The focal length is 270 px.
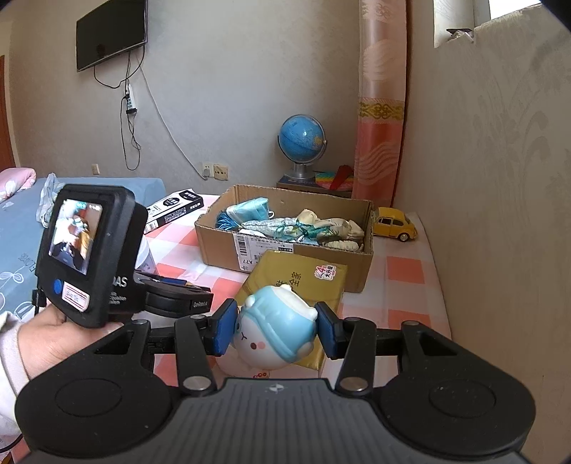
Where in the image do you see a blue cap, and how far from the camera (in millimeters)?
[277,330], 116 millimeters

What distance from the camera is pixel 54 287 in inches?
5.03

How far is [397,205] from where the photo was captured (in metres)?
0.773

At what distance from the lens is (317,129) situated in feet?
3.368

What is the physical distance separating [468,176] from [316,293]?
0.254 metres

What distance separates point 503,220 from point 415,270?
0.178m

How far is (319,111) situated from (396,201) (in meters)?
0.606

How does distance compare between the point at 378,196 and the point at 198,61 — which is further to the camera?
the point at 198,61

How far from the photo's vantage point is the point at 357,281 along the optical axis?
30.9 cm

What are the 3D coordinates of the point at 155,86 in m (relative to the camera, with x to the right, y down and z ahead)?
(-0.703, -0.922, 1.225)

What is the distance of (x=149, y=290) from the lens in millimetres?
170

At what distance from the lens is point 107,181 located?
0.940 meters

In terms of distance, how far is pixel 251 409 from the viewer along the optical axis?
47mm

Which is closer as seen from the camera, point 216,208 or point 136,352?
point 136,352

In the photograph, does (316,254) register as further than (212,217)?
No

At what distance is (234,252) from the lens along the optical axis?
1.116 ft

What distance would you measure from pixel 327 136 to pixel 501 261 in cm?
112.7

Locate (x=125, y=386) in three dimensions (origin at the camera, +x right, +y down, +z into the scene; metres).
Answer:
(-0.036, 0.034, 0.049)
